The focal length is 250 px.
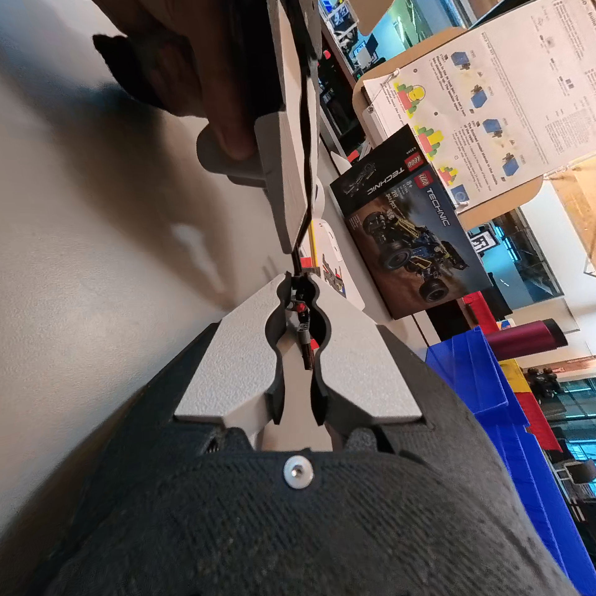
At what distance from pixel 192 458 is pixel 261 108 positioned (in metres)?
0.13

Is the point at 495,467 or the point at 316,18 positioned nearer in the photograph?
the point at 495,467

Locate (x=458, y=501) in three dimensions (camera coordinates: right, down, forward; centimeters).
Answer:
(2.9, 3.7, 4.6)

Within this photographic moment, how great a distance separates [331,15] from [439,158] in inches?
75.23

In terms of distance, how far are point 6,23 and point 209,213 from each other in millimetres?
121

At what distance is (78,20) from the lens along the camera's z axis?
155 millimetres

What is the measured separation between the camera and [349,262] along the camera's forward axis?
0.37 m

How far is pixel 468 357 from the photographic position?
0.40m

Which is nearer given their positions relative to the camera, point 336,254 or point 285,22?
point 285,22

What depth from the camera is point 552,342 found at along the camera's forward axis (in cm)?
47.9

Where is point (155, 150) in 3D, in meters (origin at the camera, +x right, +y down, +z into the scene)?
(-0.093, -0.096, 0.163)

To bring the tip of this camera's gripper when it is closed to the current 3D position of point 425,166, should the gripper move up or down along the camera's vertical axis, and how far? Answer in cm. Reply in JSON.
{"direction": "up", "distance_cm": 17.1}

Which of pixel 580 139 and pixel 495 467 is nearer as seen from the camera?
pixel 495 467

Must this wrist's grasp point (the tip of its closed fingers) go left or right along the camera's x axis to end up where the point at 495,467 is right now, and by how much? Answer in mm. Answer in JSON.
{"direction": "right", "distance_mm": 43}

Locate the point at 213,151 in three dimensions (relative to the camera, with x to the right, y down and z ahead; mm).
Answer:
(-45, -79, 135)

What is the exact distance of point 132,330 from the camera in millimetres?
111

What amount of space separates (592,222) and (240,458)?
7.54 metres

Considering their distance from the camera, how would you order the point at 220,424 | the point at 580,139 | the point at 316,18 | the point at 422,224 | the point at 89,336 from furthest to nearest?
the point at 580,139
the point at 422,224
the point at 316,18
the point at 89,336
the point at 220,424

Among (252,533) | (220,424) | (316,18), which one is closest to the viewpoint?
(252,533)

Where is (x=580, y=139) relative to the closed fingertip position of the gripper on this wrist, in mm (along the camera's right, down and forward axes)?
(493, -263, 284)

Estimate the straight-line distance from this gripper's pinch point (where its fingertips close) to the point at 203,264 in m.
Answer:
0.06

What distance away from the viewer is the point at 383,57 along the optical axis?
4757 mm

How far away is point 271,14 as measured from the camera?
0.308ft

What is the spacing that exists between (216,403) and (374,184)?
16.11 inches

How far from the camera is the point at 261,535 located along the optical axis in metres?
0.04

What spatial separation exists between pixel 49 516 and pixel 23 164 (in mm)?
130

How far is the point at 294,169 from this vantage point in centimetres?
12.2
